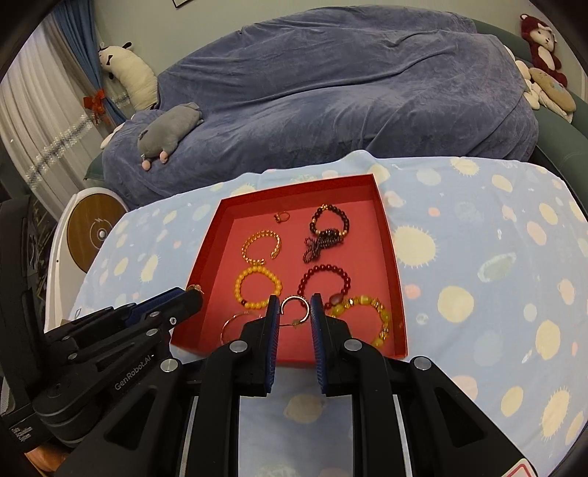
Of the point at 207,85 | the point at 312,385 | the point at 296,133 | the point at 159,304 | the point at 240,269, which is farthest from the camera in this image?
the point at 207,85

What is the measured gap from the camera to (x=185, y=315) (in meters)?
0.141

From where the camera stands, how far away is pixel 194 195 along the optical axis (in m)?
0.501

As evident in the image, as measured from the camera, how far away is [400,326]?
0.589 feet

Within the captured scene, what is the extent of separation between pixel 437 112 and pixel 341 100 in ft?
1.245

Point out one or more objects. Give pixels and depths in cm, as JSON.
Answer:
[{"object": "red tray", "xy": [390, 250], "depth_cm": 22.9}]

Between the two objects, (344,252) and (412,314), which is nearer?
(412,314)

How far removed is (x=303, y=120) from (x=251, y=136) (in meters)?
0.212

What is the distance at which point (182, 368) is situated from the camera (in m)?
0.063

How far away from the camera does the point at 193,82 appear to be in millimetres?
1068

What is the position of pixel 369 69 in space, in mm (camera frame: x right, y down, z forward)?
(361, -863, 818)

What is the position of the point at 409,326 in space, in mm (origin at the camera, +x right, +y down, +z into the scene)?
(120, 84, 209)

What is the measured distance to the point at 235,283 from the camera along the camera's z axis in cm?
29.8

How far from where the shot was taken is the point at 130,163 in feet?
3.077

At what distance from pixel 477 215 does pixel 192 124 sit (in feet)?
4.273

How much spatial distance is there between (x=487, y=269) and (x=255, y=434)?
0.332 metres

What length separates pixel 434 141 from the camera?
672 millimetres

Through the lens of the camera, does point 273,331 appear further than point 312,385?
No
